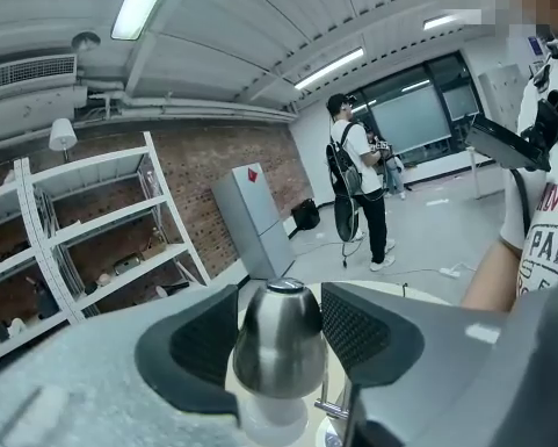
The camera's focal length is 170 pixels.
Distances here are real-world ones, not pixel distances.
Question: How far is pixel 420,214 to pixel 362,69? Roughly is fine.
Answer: around 3.0 m

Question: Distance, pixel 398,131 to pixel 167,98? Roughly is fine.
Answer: around 4.3 m

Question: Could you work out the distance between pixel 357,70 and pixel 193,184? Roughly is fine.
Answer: around 3.8 m

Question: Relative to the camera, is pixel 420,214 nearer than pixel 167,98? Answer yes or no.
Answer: no

